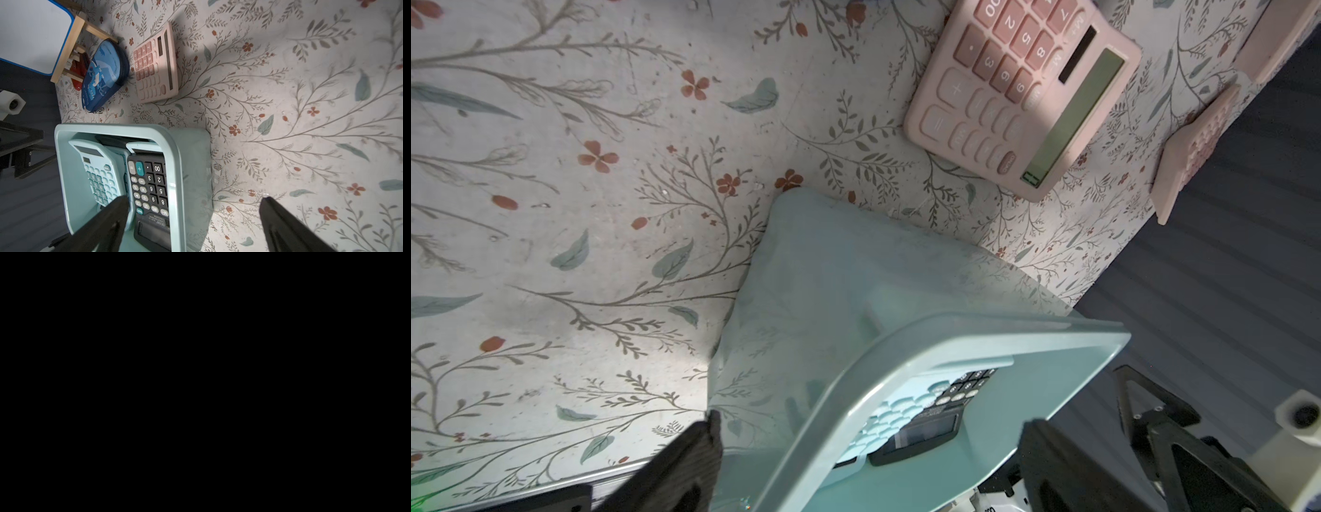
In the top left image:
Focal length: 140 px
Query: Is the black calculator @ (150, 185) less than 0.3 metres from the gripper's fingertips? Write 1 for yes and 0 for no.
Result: 1
